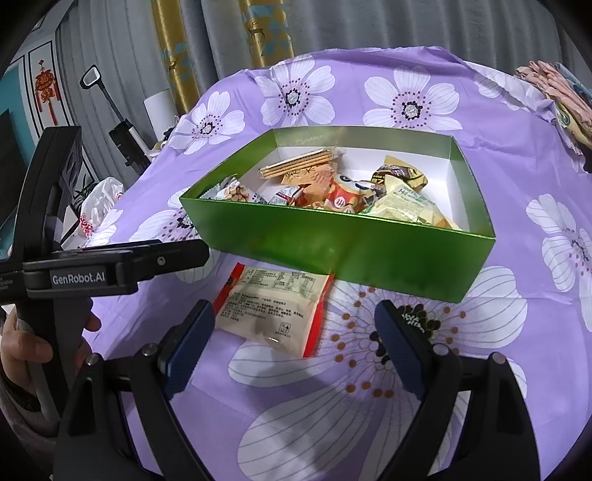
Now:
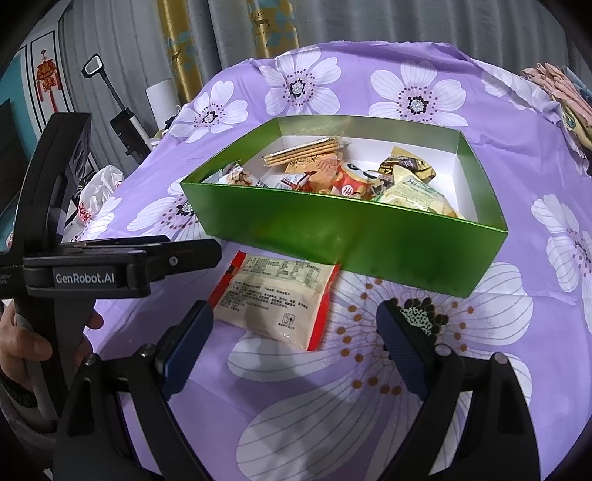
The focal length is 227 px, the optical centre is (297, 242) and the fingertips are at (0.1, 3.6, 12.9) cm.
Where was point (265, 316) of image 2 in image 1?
[263, 325]
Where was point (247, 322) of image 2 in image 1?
[246, 331]
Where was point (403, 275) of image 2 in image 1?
[395, 282]
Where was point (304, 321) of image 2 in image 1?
[300, 329]
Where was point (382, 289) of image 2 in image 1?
[375, 296]
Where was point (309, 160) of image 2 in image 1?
[304, 171]
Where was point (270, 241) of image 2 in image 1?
[266, 253]
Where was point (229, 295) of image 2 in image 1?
[228, 305]
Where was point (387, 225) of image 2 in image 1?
[378, 236]
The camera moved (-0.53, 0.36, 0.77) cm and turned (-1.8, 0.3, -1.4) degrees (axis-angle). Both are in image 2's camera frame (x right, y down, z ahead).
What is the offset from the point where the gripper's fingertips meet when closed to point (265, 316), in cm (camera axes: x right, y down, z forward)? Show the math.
Same point in image 1: (263, 325)
Lens distortion: small
Corrected for the turn = (263, 325) rotated by (1.8, -0.3, 1.4) degrees = (260, 316)
Shift in x = 260 - 265 = -5 px, too small to triangulate
Depth by eye ≈ 14.8 cm
Right of the camera ≈ -2.2 cm
Down from the camera ≈ 5.1 cm
Offset = (right, down, depth) - fingertips = (-2.2, 5.1, 14.8) - (0.1, 3.6, 12.9) = (-2.3, 1.5, 1.9) cm
Between the fingers? no
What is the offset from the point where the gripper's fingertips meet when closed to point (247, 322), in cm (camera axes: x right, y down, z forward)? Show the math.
Same point in image 1: (246, 331)
Lens distortion: small
Corrected for the turn = (246, 331) rotated by (1.8, -0.3, 1.4) degrees = (243, 322)
Shift in x = 243 - 247 = -4 px, too small to triangulate
Depth by eye ≈ 14.9 cm
Right of the camera ≈ -3.5 cm
Down from the camera ≈ 5.6 cm
Offset = (right, down, depth) - fingertips = (-3.5, 5.6, 14.9) - (0.1, 3.6, 12.9) = (-3.6, 2.0, 2.0) cm
Between the fingers? no
